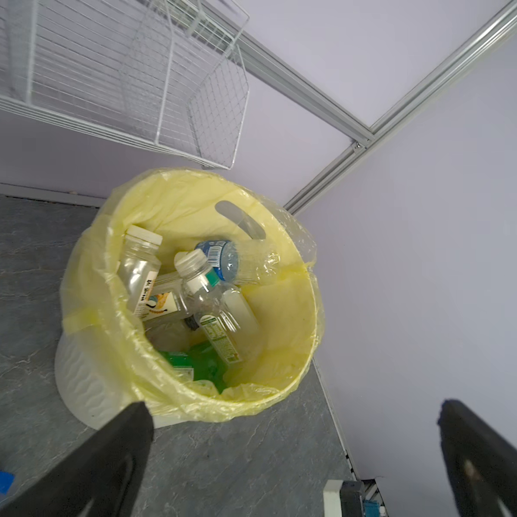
Is the small bottle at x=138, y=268 left of the robot's gripper in this frame? Yes or no?
=> yes
Is the green label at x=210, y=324 within the 43cm mark from the gripper's fingertips when measured in a straight line? Yes or no?
=> yes
